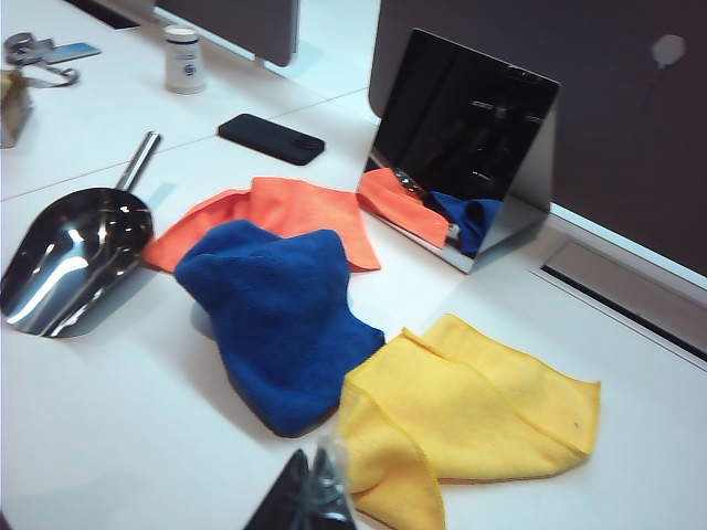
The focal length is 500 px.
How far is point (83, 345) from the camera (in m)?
0.463
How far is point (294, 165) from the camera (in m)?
0.756
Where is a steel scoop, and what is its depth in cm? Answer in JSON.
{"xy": [82, 245], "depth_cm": 51.2}
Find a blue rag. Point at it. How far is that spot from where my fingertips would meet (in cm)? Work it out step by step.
Where the fingertips would meet: at (312, 458), depth: about 9.6 cm
Blue rag: at (271, 292), depth: about 43.8 cm
Ahead = object depth - fingertip depth = 43.8 - 9.6 = 34.2 cm
Right of the fingertips: about -6.8 cm
Down from the fingertips: about -1.2 cm
Straight-line distance = sqrt(ahead^2 + right^2 + down^2) = sqrt(34.2^2 + (-6.8)^2 + (-1.2)^2) = 34.9 cm
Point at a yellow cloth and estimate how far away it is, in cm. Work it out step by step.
Position in the image: (447, 403)
Edge pixels: (425, 333), (494, 479)
Size in pixels = sqrt((494 - 425)^2 + (479 - 333)^2) = 161 px
Real size: about 14.7 cm
Depth = focal length * real size / size in pixels = 500 * 14.7 / 161 = 45.7 cm
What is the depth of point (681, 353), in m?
0.552
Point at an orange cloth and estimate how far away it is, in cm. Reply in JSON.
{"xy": [383, 195], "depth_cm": 67.1}
